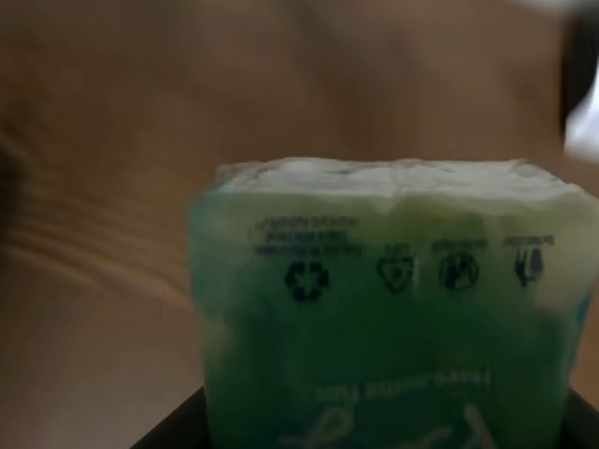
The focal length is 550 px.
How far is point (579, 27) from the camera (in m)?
0.493
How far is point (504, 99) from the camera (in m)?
0.462
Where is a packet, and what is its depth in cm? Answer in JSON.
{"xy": [395, 277], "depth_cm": 6.3}
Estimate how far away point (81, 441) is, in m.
0.313
